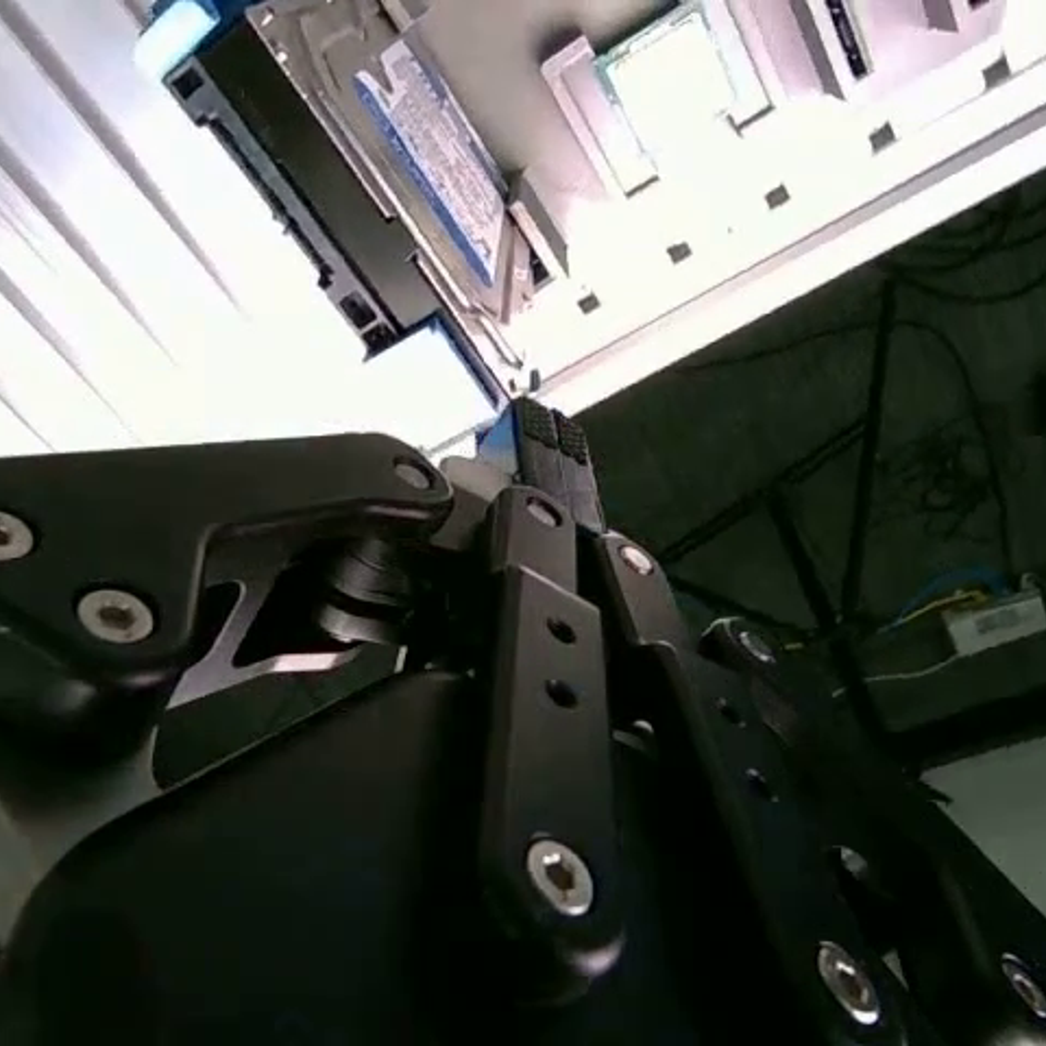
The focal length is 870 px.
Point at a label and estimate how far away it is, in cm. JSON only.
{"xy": [428, 140], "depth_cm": 22.9}
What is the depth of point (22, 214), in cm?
33.5
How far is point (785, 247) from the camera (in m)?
0.333
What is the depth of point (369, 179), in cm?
17.5
